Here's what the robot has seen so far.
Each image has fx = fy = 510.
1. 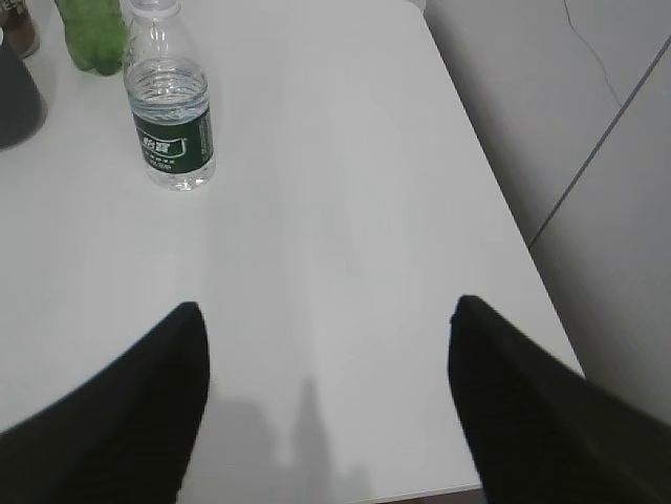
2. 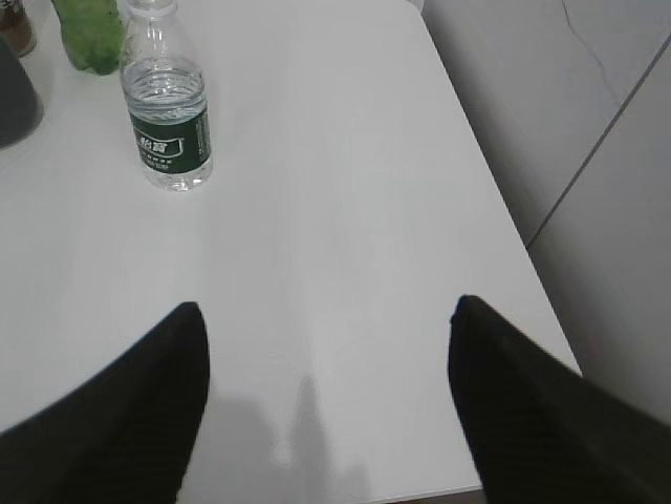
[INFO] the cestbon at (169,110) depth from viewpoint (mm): 389
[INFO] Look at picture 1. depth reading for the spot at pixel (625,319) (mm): 399
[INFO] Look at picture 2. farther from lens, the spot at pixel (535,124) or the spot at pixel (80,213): spot at pixel (535,124)
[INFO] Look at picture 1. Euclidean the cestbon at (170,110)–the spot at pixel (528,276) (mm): 313
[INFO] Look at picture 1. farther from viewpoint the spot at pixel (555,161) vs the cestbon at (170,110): spot at pixel (555,161)
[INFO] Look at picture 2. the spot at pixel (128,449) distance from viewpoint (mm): 76
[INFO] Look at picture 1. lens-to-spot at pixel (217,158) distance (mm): 476
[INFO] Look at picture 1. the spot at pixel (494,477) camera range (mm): 98
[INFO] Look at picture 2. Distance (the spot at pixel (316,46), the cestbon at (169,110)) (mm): 257
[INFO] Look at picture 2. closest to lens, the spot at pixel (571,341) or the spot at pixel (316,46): spot at pixel (571,341)
